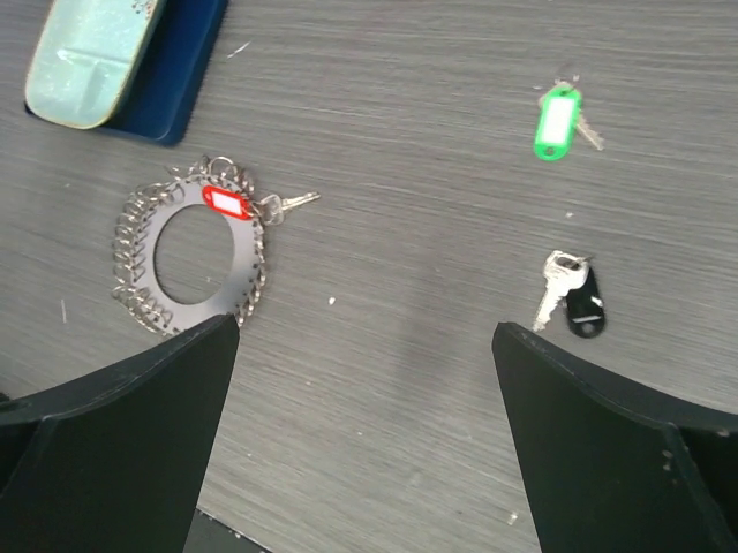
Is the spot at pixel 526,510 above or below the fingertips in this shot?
The spot at pixel 526,510 appears below the fingertips in the shot.
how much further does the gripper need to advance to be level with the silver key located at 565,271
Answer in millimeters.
For the fingertips to be even with the silver key located at 565,271, the arm must advance 100 millimeters.
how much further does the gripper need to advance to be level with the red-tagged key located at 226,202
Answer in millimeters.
For the fingertips to be even with the red-tagged key located at 226,202, the arm must advance 194 millimeters.
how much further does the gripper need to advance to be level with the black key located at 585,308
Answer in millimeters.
For the fingertips to be even with the black key located at 585,308, the arm must advance 79 millimeters.
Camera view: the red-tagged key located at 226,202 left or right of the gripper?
For alignment with the red-tagged key located at 226,202, the direction of travel is left.
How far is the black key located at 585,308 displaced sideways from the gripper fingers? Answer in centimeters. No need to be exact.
The left/right displacement of the black key located at 585,308 relative to the tool tip is 13 centimeters to the right.
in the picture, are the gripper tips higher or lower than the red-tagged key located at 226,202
In the picture, the gripper tips appear lower than the red-tagged key located at 226,202.
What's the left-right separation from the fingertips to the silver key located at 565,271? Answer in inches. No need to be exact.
The left-right offset of the silver key located at 565,271 with respect to the end effector is 5 inches to the right.
